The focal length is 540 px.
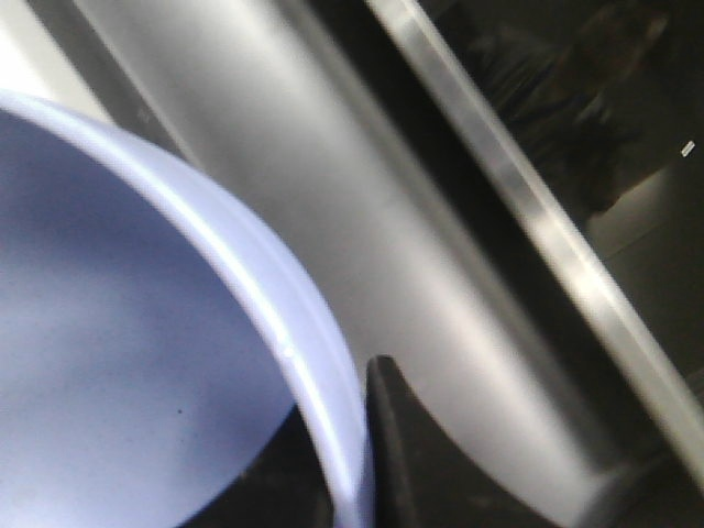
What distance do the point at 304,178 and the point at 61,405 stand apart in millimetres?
151

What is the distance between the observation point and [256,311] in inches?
3.14

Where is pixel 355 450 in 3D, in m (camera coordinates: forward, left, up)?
(0.082, 0.000, -0.030)

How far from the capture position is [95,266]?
0.154 m

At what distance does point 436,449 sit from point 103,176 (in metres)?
0.104

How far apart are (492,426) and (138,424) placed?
0.192 metres

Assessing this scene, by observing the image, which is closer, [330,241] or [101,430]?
[101,430]

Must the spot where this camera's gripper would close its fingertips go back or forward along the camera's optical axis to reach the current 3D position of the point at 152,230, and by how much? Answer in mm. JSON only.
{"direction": "forward", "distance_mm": 26}

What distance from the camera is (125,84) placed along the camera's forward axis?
24.2 centimetres

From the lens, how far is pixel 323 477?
2.86 inches

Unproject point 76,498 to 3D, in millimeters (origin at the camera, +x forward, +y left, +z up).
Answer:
(156, 80, -71)

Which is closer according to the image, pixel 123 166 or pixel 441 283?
pixel 123 166

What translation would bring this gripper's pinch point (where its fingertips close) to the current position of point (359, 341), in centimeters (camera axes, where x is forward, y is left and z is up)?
(15.0, -0.1, -1.2)

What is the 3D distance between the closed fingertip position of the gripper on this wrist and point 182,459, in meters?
0.068

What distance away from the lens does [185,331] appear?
0.155 m

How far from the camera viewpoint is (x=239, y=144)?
10.28 inches

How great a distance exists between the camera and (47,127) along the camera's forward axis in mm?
89

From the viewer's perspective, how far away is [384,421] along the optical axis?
8.8 centimetres

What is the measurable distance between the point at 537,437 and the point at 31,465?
23.4 centimetres

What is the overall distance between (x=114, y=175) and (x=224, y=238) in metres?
0.064

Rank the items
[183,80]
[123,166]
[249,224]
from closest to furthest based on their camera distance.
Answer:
[123,166], [249,224], [183,80]

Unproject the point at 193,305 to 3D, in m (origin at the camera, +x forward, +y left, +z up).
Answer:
(0.151, 0.046, -0.015)

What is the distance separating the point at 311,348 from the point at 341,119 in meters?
0.215

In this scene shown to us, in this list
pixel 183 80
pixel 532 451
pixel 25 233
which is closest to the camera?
pixel 25 233

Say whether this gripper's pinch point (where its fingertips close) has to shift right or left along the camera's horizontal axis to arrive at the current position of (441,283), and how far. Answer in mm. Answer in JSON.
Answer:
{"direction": "right", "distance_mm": 45}

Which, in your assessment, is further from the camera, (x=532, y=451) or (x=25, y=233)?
(x=532, y=451)

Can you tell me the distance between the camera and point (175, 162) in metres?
0.111
